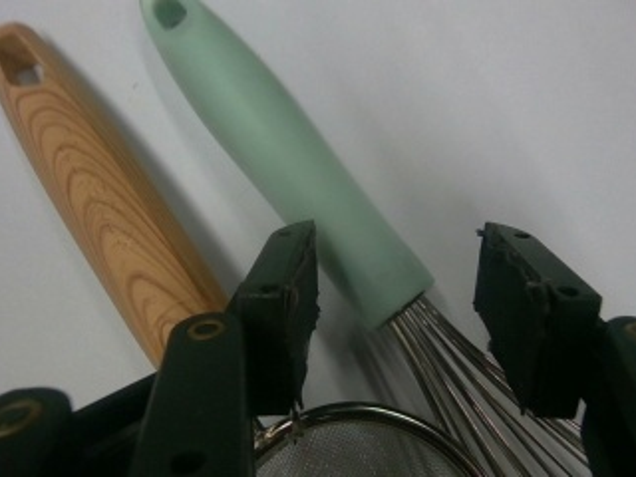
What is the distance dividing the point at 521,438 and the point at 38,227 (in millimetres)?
146

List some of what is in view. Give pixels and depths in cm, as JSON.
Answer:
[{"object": "strainer", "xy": [84, 189], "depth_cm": 11.2}, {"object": "whisk", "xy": [332, 213], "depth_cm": 11.5}]

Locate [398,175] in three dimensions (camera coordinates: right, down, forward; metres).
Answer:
(0.027, -0.021, 0.141)

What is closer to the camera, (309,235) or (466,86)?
(309,235)

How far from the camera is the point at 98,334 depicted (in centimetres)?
12.6

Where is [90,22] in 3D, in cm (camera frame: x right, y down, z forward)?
(-7.5, -7.1, 14.9)

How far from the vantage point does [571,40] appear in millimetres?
157

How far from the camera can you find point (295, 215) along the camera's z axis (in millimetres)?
124

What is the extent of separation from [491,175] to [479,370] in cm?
6.6

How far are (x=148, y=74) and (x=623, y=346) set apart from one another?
149 millimetres

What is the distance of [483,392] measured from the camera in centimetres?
10.9

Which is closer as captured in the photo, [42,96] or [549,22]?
[42,96]

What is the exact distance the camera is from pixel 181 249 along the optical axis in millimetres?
106

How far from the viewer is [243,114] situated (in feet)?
0.429

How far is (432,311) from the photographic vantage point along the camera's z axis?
0.425 ft

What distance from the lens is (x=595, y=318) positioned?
65 millimetres

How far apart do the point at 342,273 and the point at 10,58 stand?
11.5cm
